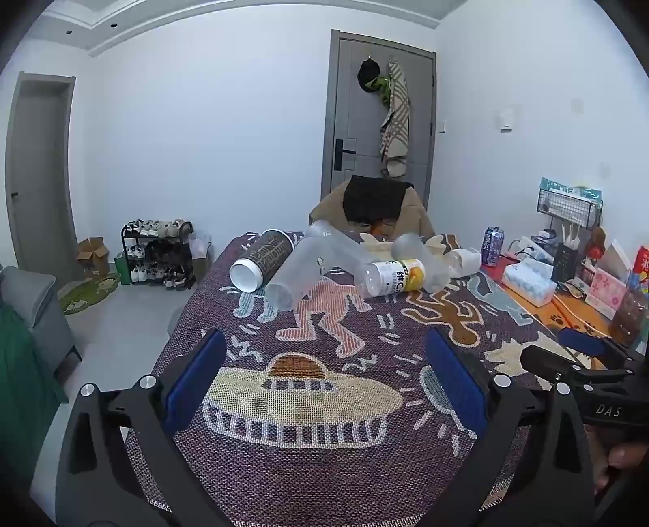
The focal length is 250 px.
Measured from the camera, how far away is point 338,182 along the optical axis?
1.815 m

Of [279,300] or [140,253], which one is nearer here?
[279,300]

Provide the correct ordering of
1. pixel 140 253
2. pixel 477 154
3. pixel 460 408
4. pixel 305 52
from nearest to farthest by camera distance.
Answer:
pixel 460 408 < pixel 477 154 < pixel 305 52 < pixel 140 253

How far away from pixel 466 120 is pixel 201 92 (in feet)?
6.258

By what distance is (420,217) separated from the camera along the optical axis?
1.014 metres

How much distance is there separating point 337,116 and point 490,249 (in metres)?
1.472

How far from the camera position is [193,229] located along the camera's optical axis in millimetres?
1810

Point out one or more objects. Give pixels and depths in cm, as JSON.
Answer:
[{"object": "grey entry door", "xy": [379, 118], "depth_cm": 163.7}, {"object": "loaded shoe rack", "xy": [158, 253], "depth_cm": 168.2}]

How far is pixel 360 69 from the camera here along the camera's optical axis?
1447mm

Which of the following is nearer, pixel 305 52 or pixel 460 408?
pixel 460 408

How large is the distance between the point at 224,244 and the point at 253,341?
1.743 metres

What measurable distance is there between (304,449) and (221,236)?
1904 mm

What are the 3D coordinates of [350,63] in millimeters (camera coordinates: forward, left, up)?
(1437, -193, 1477)

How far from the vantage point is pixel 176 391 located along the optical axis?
6.5 centimetres

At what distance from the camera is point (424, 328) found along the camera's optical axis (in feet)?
1.190

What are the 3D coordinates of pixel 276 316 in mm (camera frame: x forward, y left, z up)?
(380, 76, -89)

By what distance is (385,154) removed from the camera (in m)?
1.656

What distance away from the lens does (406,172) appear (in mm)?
1819
